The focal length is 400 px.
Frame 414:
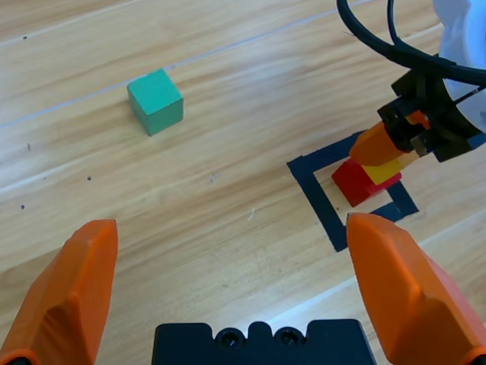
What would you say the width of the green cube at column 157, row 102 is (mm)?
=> ~52 millimetres
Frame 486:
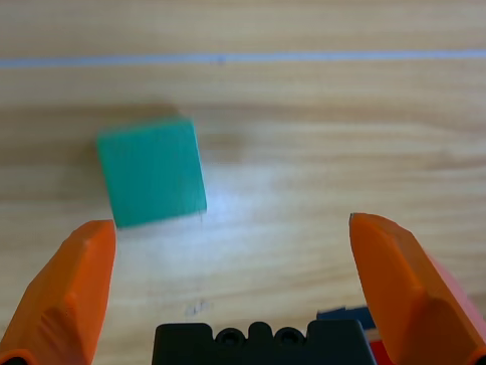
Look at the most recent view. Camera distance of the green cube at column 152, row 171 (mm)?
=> ~164 millimetres
